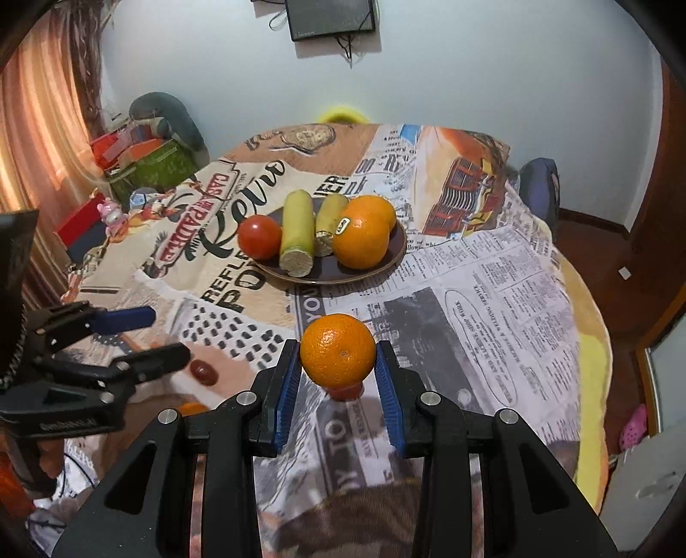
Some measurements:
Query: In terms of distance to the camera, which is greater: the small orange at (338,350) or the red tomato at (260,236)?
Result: It would be the red tomato.
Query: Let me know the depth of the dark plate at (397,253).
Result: About 285 mm.
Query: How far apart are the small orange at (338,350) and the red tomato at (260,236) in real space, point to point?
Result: My estimate is 191 mm.
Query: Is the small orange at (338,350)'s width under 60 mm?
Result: Yes
